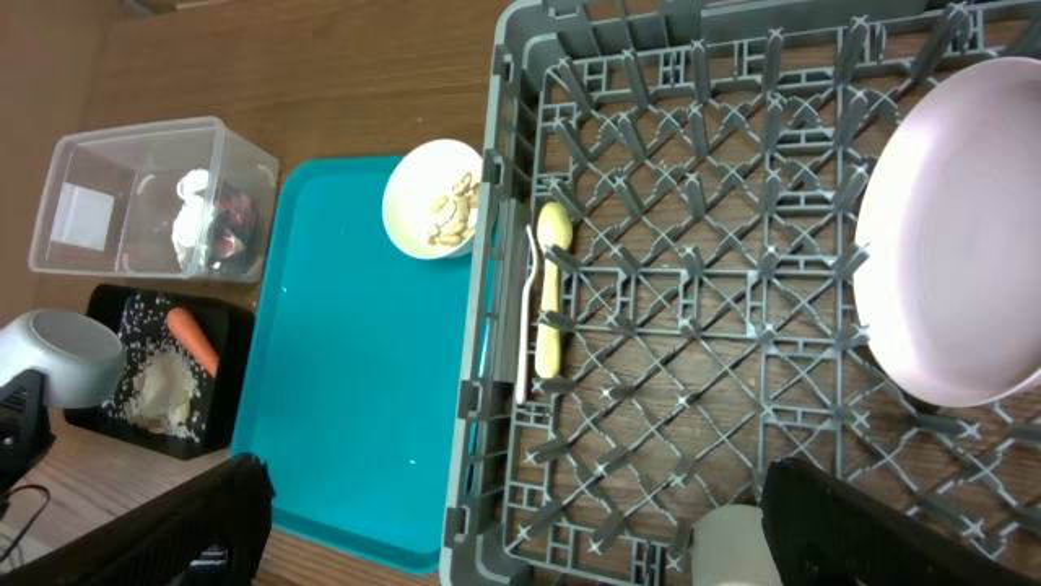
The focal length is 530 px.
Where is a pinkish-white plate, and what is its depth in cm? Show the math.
Location: (949, 225)
Edges: (947, 80), (947, 404)
Size in pixels = 404 - 80 = 324 px
Real size ~ 18.2 cm
Depth = focal length * real size / size in pixels = 530 * 18.2 / 324 = 29.8 cm
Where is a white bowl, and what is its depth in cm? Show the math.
Location: (443, 160)
Edges: (423, 259), (437, 141)
Size in pixels = sqrt((437 - 423)**2 + (259 - 141)**2) = 119 px
Real size ~ 11.8 cm
Depth = focal length * real size / size in pixels = 530 * 11.8 / 119 = 52.6 cm
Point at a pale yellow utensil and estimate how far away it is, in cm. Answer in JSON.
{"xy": [555, 230], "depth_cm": 46.6}
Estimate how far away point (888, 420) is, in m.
0.367
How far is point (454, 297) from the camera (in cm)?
53.4
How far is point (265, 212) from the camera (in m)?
0.644
